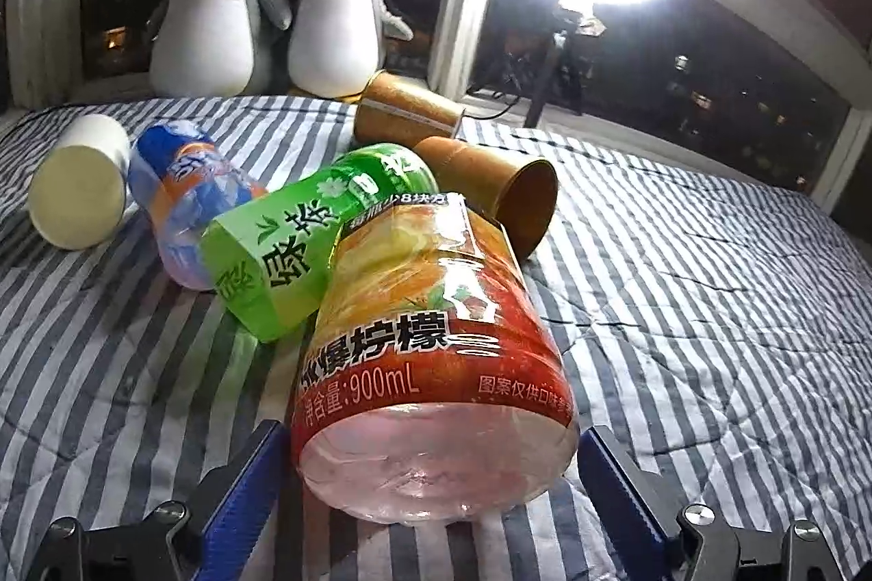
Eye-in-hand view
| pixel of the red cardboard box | not in this picture |
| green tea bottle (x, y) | (311, 240) |
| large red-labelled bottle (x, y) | (434, 363) |
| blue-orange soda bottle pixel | (187, 199) |
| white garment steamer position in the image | no white garment steamer in this image |
